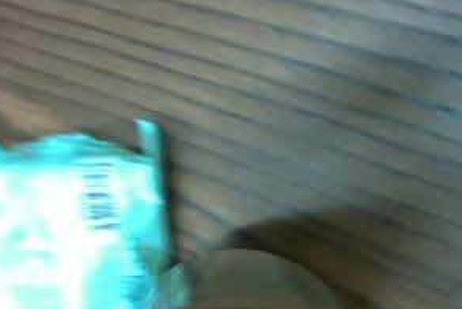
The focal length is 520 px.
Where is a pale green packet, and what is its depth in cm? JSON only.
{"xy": [59, 198], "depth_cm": 16.8}
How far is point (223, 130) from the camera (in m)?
0.17
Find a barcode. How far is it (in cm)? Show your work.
Position in the image: (97, 170)
Opposite edges: (95, 162), (102, 228)
Apparent span = √((102 - 95)² + (228 - 162)²) = 66 px
Real span ≈ 2.1 cm
Depth = focal length × real span / apparent span = 520 × 2.1 / 66 = 16.5 cm
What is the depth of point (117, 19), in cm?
17.3
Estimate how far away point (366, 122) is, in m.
0.16
